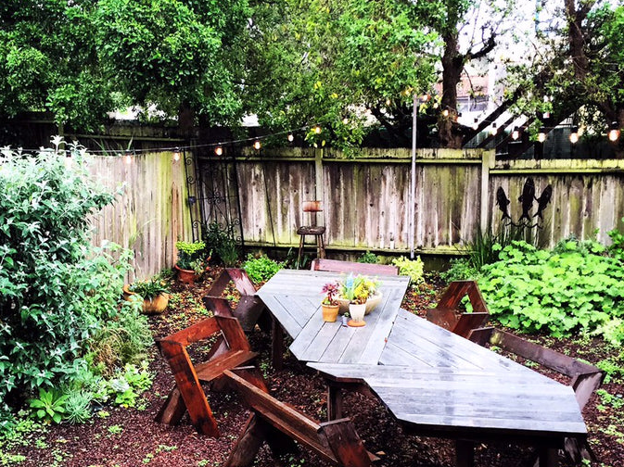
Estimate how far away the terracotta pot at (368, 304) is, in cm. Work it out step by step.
Endpoints: (339, 309), (381, 300)
Physical size ≈ 30.9 cm
Size in the image = √((381 − 339)² + (309 − 300)²) = 43 px
Focal length ≈ 720 px
Depth = focal length × physical size / size in the image = 720 × 30.9 / 43 = 517.4 cm
